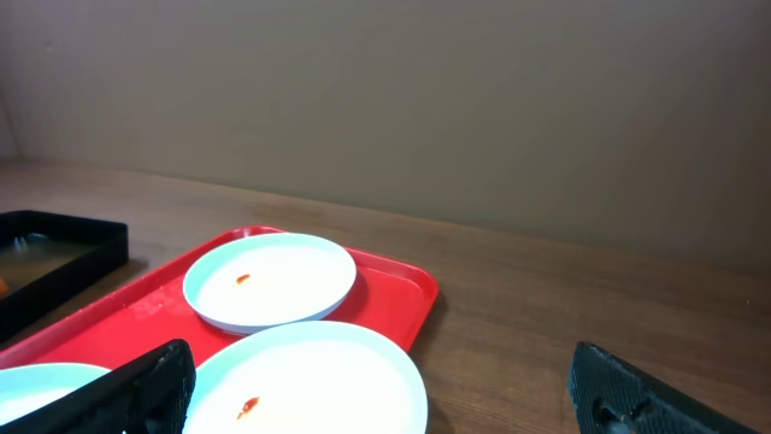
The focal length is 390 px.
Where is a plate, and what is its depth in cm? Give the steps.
Location: (274, 279)
Edges: (186, 298), (353, 263)
Size in the image = √((353 - 186)² + (298 - 263)²) = 171 px
Physical size ≈ 17.7 cm
Distance from the camera = focal length × physical size / size in the image = 390 × 17.7 / 171 = 40.4 cm
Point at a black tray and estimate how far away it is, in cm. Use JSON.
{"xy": [33, 299], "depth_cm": 36.4}
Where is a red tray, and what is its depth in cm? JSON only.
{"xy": [142, 315], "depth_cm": 38.6}
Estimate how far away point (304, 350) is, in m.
0.333
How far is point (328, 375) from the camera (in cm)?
31.5
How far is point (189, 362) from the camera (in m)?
0.093
